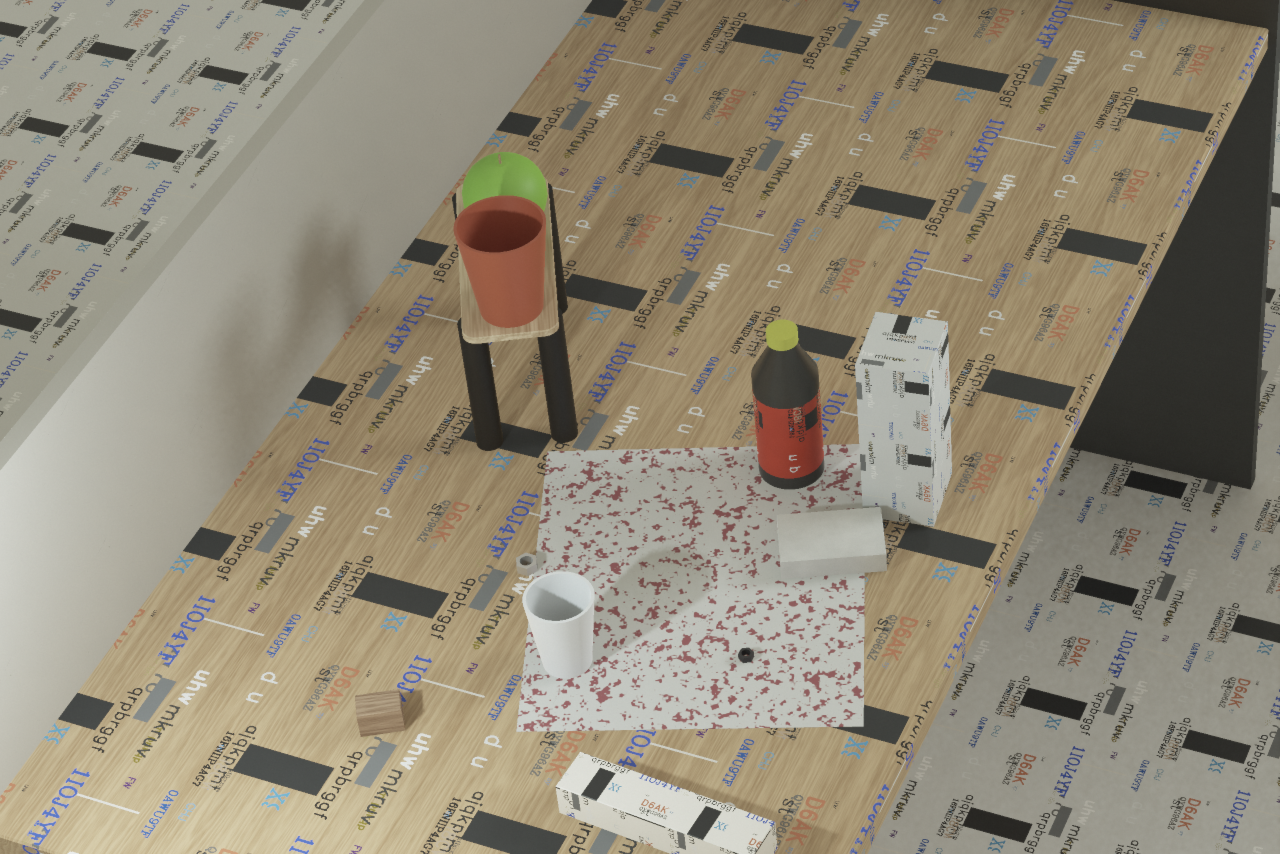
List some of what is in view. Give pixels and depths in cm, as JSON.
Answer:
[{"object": "box", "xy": [904, 417], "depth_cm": 303.1}, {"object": "nut", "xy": [526, 560], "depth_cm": 312.6}]

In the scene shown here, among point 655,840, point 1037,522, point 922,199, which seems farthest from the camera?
point 1037,522

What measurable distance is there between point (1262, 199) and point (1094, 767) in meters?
0.69

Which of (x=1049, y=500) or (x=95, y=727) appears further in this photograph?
(x=1049, y=500)

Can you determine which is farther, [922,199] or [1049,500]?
[1049,500]

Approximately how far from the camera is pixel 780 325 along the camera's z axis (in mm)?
3081

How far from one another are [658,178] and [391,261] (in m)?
0.31

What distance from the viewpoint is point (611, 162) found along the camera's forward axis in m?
3.57

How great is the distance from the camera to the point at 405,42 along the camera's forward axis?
3380mm

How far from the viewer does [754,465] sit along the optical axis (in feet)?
10.50

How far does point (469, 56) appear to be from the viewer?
11.578 feet

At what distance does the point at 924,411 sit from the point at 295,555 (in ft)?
2.06

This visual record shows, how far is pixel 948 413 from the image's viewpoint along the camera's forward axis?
3.11 m

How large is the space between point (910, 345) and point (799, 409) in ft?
0.47

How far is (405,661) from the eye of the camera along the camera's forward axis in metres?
3.05

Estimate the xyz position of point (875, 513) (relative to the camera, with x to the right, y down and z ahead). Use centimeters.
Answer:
(22.3, 8.2, 310.4)

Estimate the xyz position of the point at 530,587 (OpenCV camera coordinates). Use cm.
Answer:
(-10.0, 14.6, 298.7)

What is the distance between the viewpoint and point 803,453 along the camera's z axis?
10.313ft
